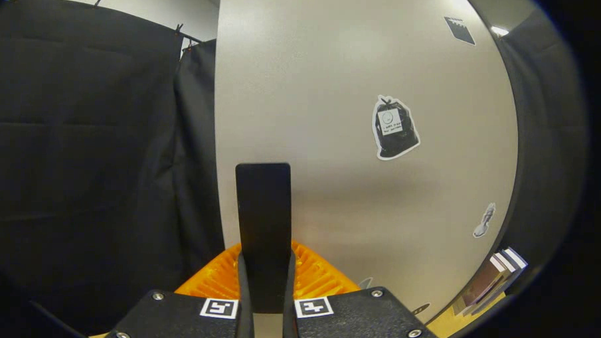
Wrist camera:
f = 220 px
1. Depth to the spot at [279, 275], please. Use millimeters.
It's roughly 125 millimeters from the lens.
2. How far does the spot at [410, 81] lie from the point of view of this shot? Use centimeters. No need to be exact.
Looks like 16 centimeters.
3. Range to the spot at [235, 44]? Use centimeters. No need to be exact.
16 centimeters, roughly.
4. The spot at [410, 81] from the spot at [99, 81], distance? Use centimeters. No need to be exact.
Just about 107 centimeters.
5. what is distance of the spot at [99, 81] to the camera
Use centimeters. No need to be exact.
About 52 centimeters.
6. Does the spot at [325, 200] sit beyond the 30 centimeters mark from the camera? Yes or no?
No.
